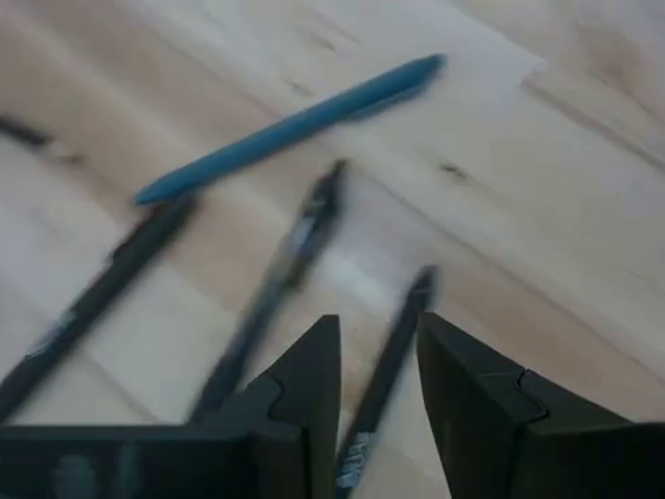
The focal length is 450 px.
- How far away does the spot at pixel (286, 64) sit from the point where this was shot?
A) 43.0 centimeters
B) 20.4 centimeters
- B) 20.4 centimeters
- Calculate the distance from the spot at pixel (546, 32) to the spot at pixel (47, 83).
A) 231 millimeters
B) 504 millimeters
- A) 231 millimeters
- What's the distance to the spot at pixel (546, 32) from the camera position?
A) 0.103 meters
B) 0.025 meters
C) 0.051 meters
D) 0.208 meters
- D) 0.208 meters
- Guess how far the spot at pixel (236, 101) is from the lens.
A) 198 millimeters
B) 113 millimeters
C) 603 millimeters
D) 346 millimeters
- A) 198 millimeters
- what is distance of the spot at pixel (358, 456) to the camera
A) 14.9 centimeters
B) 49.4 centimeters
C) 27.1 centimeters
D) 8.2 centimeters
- A) 14.9 centimeters
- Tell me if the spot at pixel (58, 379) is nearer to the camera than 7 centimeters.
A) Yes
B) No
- B) No
